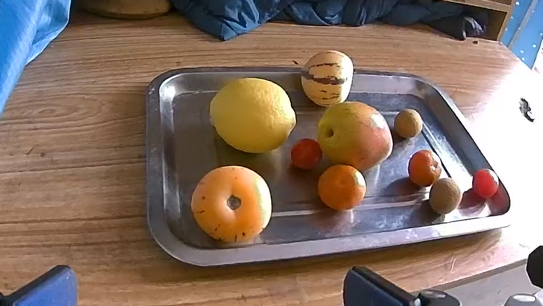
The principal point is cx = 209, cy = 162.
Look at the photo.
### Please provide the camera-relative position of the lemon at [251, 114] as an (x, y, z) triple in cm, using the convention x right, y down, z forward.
(2.9, -3.6, 28.9)

